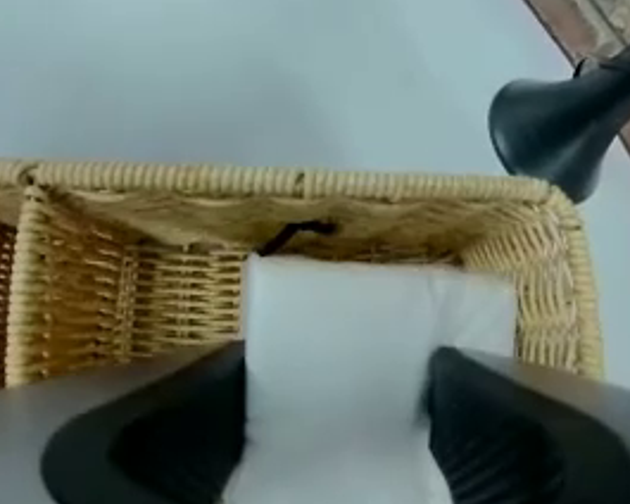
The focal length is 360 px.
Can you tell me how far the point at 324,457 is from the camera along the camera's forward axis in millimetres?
104

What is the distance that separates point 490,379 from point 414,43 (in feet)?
0.74

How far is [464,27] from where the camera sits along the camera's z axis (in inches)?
8.89

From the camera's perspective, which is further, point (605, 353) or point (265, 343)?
point (605, 353)

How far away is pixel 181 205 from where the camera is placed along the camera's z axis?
0.12 m

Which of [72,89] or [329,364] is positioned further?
[72,89]

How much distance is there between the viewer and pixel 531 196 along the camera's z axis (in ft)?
0.36

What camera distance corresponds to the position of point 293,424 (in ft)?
0.34

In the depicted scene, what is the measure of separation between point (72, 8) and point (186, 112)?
13.5cm

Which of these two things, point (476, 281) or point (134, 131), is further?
point (134, 131)

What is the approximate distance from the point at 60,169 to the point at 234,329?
0.350 feet

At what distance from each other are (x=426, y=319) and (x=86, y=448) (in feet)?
0.28

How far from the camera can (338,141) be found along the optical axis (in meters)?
0.20

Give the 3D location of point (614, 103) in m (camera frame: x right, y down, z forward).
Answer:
(0.162, -0.073, 0.145)

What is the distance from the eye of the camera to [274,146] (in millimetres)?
198

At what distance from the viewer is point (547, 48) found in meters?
0.23

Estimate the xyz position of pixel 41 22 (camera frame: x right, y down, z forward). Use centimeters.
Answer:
(-20.2, -15.2, 19.2)
